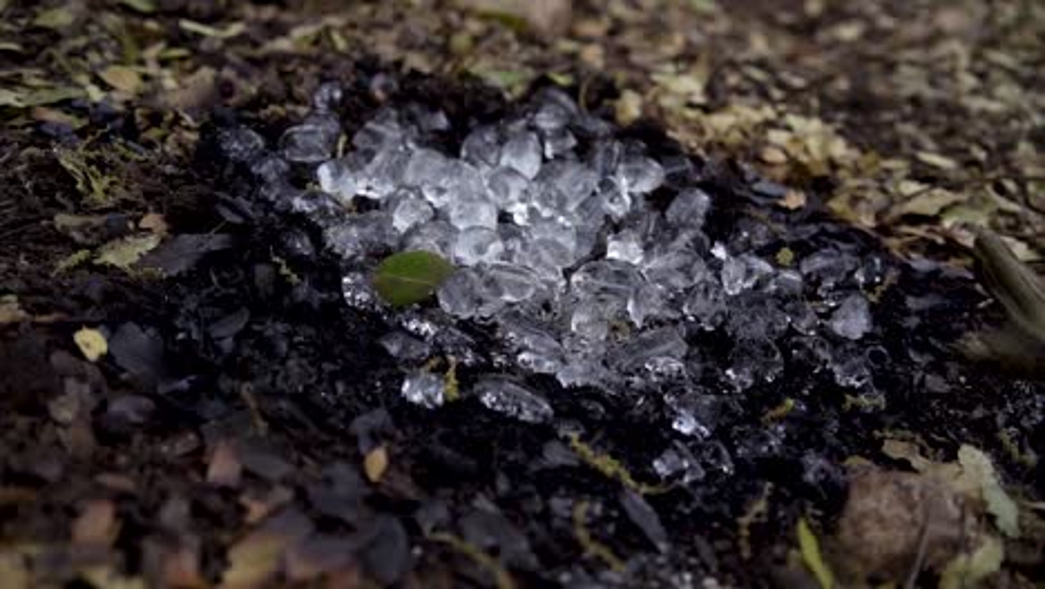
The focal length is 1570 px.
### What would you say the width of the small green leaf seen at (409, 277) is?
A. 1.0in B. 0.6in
A

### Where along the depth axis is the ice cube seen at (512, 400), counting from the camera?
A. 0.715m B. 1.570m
A

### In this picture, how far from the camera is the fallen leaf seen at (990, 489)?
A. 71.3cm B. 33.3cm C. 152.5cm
A

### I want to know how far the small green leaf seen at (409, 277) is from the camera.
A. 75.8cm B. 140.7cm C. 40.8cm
A

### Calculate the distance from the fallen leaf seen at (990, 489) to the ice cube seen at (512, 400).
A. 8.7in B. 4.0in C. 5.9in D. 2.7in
A

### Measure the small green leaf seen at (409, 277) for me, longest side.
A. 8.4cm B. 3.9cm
B

